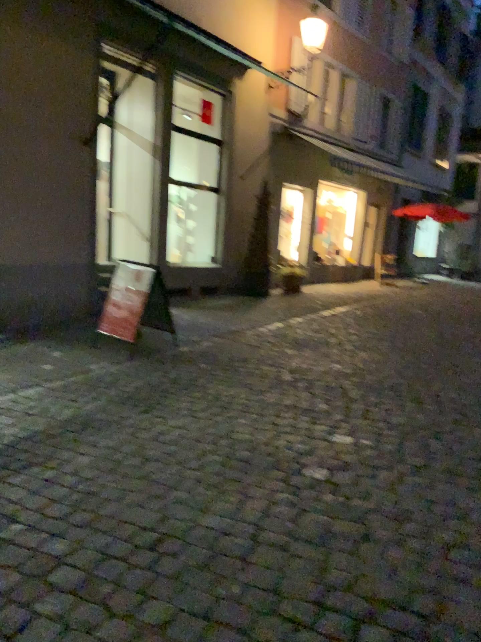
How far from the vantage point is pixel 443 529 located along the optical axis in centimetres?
241

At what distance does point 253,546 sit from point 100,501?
88 cm

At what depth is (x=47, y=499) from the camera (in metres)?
2.76

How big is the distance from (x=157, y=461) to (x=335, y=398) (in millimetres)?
1740

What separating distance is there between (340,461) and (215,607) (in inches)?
55.9

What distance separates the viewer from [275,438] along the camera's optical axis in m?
3.53

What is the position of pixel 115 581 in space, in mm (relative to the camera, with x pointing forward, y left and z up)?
(2086, 487, -1049)

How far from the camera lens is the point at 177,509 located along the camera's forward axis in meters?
2.62

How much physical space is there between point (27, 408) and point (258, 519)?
239 cm

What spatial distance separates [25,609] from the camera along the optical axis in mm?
1932

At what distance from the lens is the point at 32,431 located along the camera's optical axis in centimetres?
370

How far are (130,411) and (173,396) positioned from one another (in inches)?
18.0

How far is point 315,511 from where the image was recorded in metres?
2.58

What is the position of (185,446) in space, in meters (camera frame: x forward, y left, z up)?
(3.41, 0.35, -0.85)

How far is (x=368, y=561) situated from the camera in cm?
217

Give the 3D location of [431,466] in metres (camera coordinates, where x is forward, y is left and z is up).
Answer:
(3.07, -1.10, -0.88)

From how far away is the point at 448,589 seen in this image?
1994mm
